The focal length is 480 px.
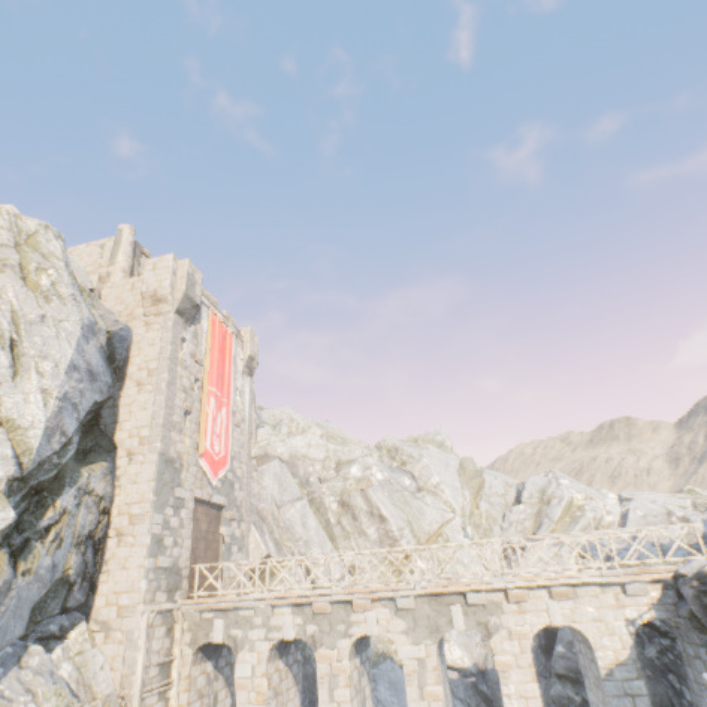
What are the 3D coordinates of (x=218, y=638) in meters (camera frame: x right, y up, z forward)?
(-5.04, -10.53, 18.12)

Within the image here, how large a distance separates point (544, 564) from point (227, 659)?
21.0 meters

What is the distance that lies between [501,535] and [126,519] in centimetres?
2767

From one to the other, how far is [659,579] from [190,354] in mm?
19965

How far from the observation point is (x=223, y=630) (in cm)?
1822

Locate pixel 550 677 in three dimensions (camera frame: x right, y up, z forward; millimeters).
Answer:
(9965, -16487, 26007)

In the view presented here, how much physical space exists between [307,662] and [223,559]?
267 inches

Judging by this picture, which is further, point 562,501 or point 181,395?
point 562,501

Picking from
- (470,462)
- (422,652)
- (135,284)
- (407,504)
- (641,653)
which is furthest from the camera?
(470,462)

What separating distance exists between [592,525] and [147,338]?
32.1m

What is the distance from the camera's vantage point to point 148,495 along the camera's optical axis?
722 inches

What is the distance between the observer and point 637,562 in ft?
53.3

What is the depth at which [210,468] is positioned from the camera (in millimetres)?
22412

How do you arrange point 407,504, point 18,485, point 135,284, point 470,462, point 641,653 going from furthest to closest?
1. point 470,462
2. point 407,504
3. point 135,284
4. point 641,653
5. point 18,485

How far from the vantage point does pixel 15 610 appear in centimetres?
1164

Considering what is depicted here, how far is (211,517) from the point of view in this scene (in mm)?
22726

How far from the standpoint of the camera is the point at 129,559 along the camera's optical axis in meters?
17.5

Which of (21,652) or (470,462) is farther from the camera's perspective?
(470,462)

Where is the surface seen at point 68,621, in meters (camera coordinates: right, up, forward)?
(-9.41, -8.75, 15.77)

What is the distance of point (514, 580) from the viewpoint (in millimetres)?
16716

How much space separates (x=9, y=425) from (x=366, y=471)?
28473mm

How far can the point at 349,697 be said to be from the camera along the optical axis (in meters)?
16.7

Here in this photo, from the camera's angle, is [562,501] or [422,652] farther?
[562,501]
